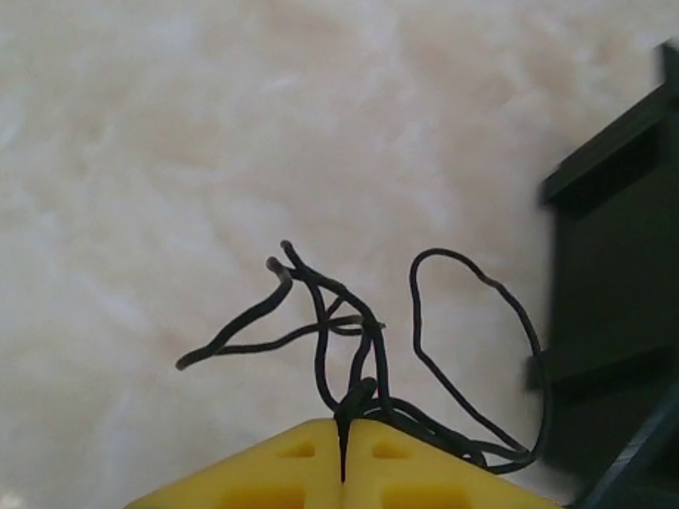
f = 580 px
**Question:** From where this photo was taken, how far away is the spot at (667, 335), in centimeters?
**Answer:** 17.1 cm.

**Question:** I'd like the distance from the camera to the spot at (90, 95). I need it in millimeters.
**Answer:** 215 mm.

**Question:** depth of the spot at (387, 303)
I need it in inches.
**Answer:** 8.9 in.

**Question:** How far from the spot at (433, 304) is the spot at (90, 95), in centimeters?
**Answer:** 15.4 cm.

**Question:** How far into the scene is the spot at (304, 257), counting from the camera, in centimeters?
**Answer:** 22.0 cm.

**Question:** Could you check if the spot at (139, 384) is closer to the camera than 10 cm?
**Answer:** No.

